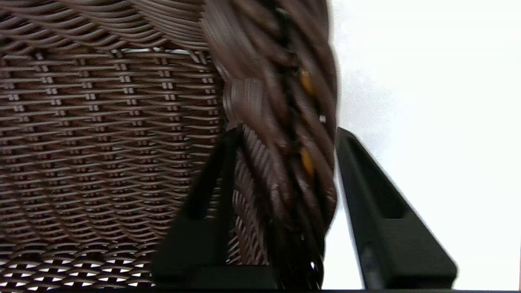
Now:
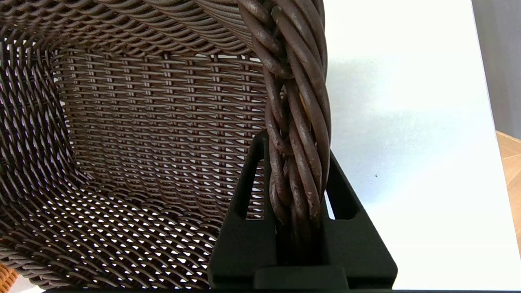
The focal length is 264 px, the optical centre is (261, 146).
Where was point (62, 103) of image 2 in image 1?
out of view
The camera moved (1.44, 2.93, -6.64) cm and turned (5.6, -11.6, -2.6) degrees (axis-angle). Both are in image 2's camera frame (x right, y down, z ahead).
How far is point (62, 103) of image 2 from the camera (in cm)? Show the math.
Match in image 1: out of view, so can't triangulate
Depth ~ 27.8 cm
